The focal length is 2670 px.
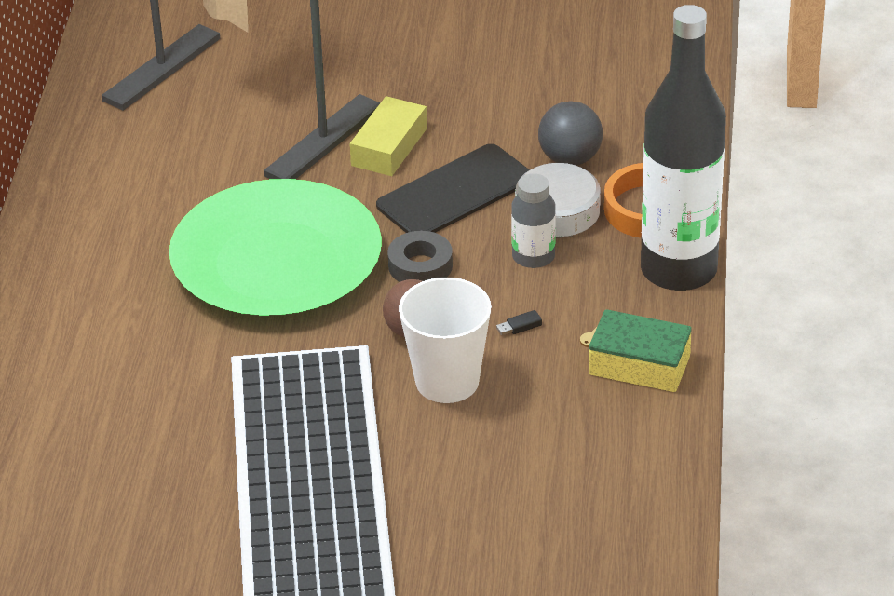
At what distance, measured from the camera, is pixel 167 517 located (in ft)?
7.834

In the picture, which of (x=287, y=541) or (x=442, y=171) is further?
(x=442, y=171)

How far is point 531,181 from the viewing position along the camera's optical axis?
2.595 meters

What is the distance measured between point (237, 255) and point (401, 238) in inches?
6.47

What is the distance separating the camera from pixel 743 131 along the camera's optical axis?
158.15 inches

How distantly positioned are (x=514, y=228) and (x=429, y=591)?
0.451 metres

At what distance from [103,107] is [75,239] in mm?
221

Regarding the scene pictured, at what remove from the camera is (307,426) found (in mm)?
2448

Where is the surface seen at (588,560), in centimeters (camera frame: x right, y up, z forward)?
(12.4, -23.0, 233.6)

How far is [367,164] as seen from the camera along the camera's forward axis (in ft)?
9.036

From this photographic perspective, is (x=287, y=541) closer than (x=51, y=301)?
Yes

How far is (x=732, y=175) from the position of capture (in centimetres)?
393.8

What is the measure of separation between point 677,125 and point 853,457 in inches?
44.05

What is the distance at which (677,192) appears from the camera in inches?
99.39

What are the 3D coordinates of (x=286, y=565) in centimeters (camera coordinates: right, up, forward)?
(-14.0, -23.3, 231.6)

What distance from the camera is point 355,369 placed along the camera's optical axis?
2.505m

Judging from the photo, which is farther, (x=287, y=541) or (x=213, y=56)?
(x=213, y=56)

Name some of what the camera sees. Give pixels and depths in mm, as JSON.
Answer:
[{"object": "phone", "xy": [453, 190], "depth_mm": 2717}, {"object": "block", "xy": [388, 136], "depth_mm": 2753}]
